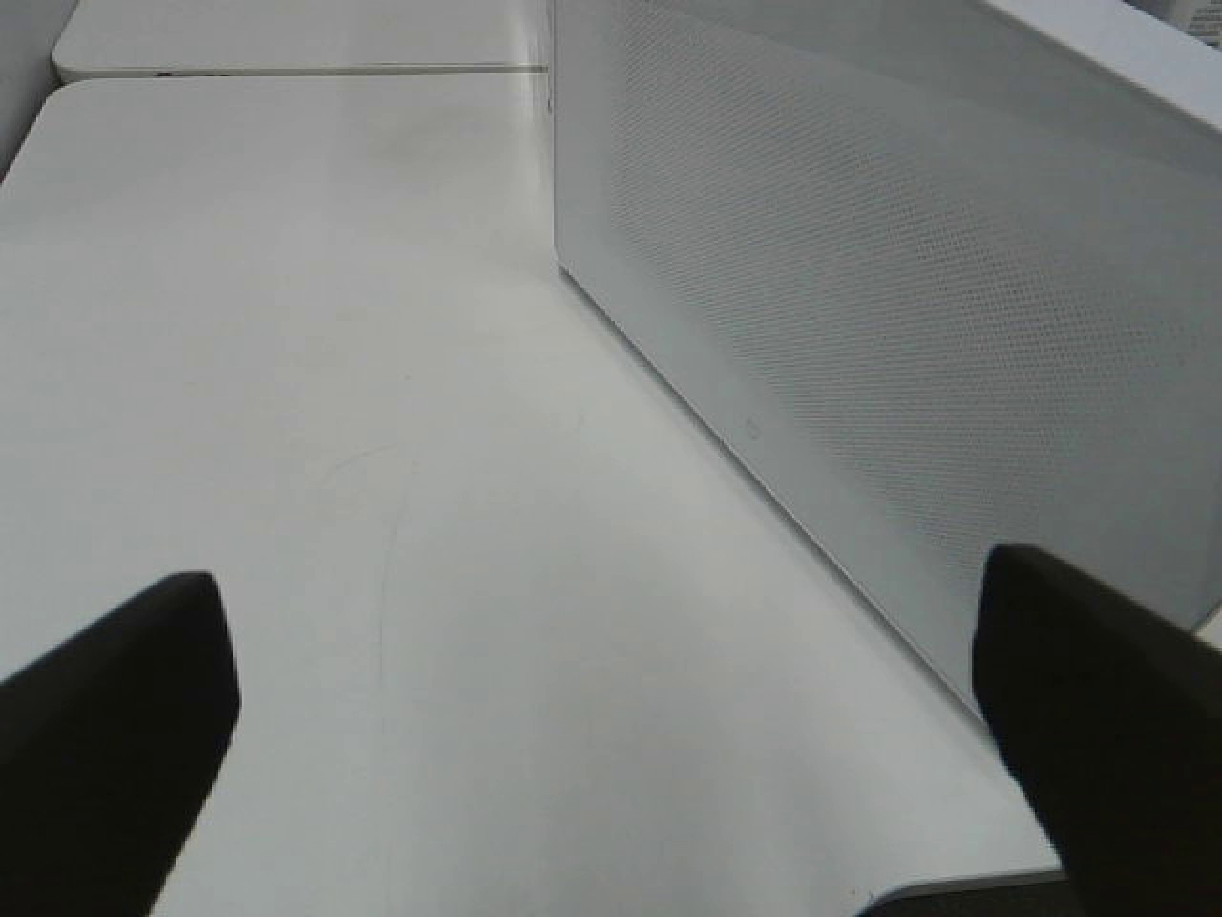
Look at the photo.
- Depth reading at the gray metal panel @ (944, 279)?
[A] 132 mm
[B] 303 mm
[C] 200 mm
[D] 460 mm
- B
